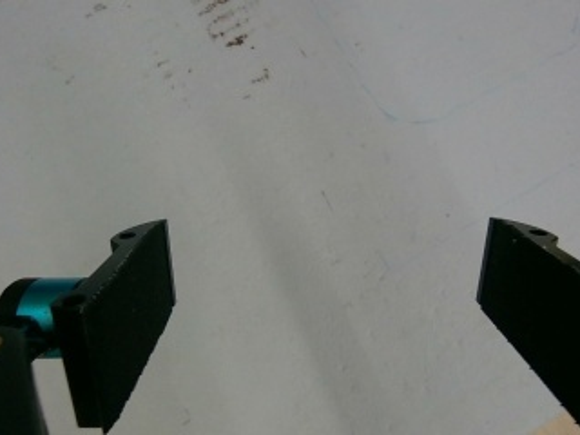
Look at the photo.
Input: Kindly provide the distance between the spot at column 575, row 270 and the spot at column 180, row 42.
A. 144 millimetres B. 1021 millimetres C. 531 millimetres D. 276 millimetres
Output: D
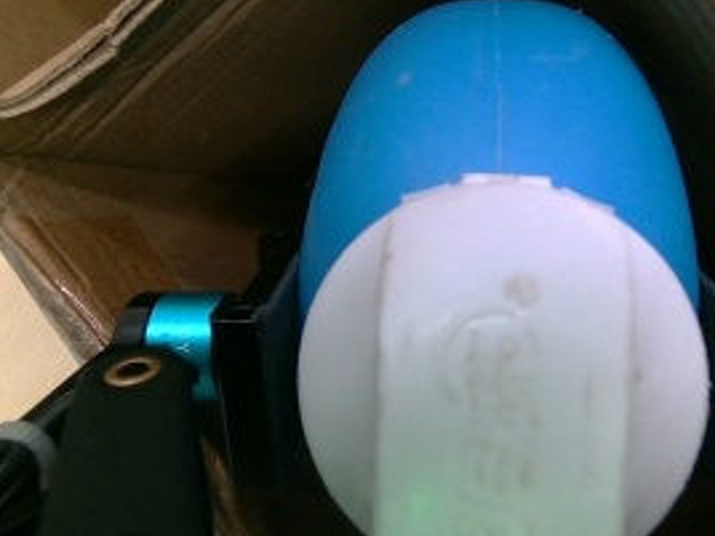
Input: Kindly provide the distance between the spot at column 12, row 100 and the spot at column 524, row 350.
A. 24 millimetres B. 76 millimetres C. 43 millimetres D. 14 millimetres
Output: B
